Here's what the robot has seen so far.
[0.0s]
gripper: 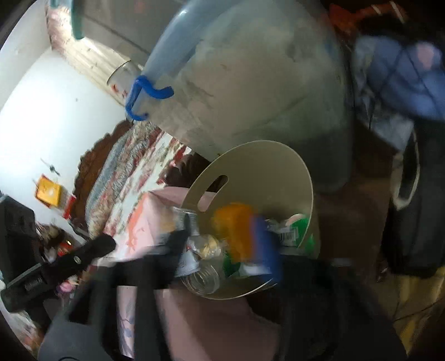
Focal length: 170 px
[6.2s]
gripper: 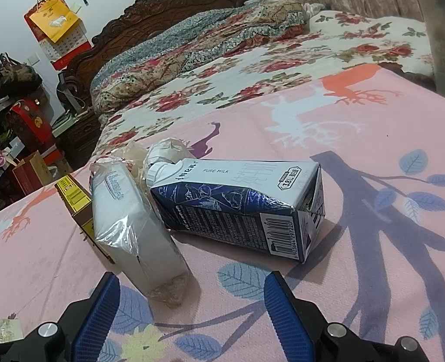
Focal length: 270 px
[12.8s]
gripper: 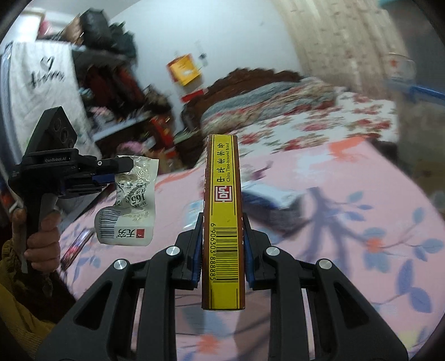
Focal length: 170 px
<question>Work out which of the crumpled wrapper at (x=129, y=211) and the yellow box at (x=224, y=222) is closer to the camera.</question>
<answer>the yellow box</answer>
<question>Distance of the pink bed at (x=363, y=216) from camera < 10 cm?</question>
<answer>nope</answer>
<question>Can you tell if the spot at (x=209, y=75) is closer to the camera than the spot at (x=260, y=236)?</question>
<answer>nope</answer>
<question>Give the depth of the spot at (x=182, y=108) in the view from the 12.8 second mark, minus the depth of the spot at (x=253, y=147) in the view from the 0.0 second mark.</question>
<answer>203.2 cm</answer>
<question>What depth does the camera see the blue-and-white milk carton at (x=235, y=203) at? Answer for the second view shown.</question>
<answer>about 15.0 cm</answer>
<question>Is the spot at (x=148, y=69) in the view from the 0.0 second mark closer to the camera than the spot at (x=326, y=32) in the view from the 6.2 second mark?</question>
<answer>yep</answer>
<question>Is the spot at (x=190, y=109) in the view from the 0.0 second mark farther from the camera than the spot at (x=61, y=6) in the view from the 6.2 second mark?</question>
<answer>nope</answer>
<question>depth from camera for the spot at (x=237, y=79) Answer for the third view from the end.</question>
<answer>about 16.1 cm</answer>
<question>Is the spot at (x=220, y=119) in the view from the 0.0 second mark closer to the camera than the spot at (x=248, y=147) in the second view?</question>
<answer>yep</answer>
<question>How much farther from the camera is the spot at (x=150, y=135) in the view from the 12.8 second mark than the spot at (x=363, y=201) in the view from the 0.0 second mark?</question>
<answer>178.1 cm</answer>
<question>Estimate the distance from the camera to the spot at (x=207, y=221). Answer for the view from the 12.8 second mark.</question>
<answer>about 9.8 cm</answer>
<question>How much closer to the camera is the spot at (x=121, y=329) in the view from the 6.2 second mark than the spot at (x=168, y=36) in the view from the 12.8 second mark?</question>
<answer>161.3 cm</answer>
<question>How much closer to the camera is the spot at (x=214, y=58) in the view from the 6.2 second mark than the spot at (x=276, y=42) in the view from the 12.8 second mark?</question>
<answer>45.4 cm</answer>
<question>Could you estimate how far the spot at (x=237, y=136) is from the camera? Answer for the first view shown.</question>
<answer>about 27.1 cm</answer>
